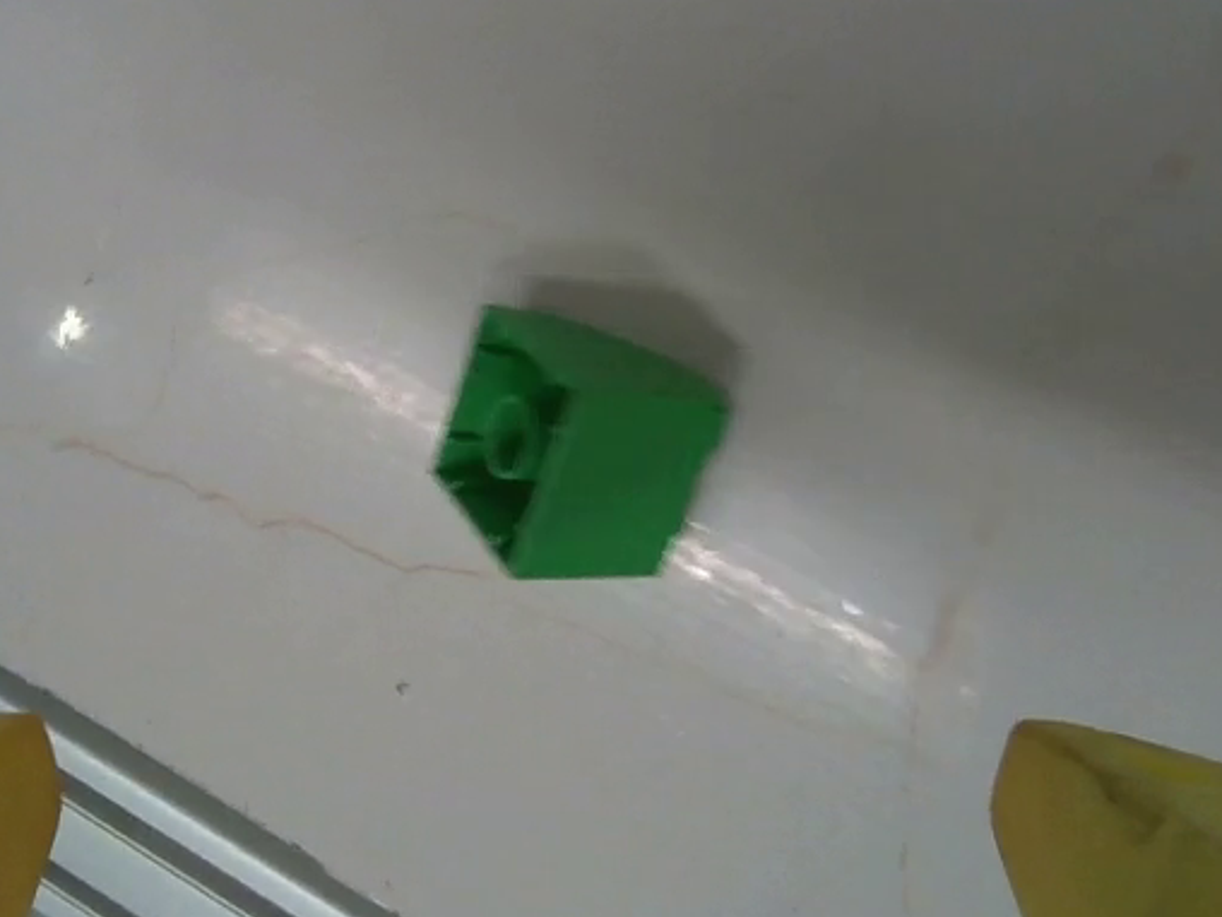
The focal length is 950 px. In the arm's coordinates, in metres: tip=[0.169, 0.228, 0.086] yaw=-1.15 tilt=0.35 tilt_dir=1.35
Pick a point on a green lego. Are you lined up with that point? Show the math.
Green lego: pixel (578, 444)
Going straight down, the gripper lands at: (624, 557)
Gap right in the image ~ -0.005 m
Gap up in the image ~ 0.021 m
Image right, in the arm's axes = (cos(yaw), sin(yaw)) = (cos(-1.15), sin(-1.15)) = (0.408, -0.913)
Image up, in the arm's axes = (-sin(yaw), cos(yaw)) = (0.913, 0.408)
Move = gap right * image right + gap up * image up = -0.005 * (0.408, -0.913) + 0.021 * (0.913, 0.408) = (0.017, 0.013) m
Goal = tip + move = (0.169, 0.228) + (0.017, 0.013) = (0.186, 0.241) m
Distance to move = sqrt(0.017**2 + 0.013**2) = 0.021 m
Lined up (within 0.02 m)? 0.021 >= 0.02, so no
